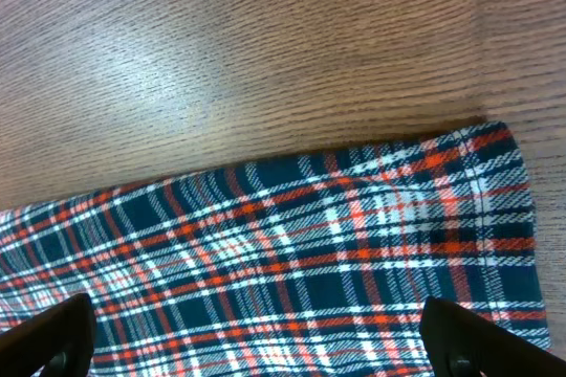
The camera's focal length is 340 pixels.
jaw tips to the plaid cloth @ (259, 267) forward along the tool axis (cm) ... 8.2
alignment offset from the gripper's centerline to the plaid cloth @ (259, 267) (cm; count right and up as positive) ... [-0.4, -4.8]
